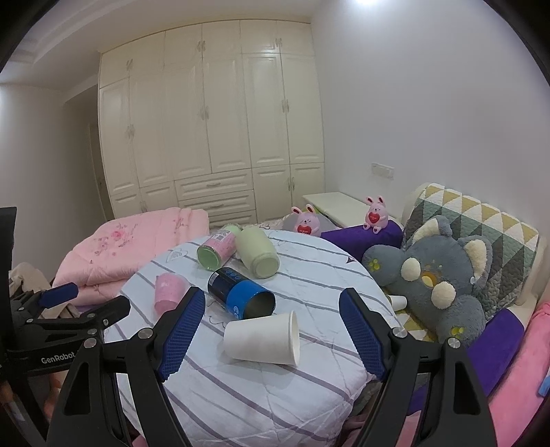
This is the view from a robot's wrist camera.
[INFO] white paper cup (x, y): (263,339)
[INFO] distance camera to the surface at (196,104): 1.64 m
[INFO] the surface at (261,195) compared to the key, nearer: Not found
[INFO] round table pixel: (309,395)
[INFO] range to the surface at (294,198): 2.21 m
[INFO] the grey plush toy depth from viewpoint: 0.53 m
